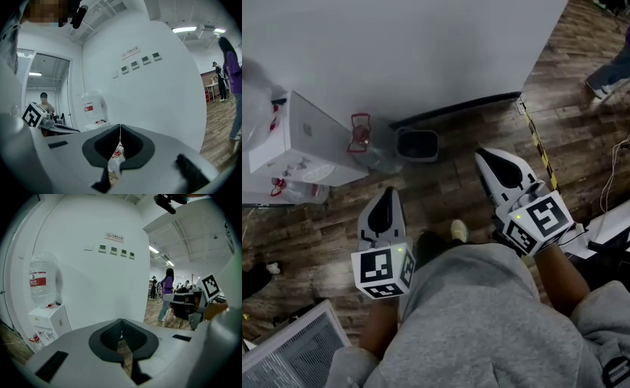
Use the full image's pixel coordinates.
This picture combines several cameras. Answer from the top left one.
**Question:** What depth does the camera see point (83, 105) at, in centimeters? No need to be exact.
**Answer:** 75

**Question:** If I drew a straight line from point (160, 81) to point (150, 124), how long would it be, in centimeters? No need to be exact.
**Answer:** 46

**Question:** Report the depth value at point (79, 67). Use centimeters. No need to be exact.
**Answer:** 125

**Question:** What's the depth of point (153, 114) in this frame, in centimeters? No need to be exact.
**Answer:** 56

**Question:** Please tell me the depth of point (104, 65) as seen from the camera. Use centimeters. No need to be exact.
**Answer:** 87

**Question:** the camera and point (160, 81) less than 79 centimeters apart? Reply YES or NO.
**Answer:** YES

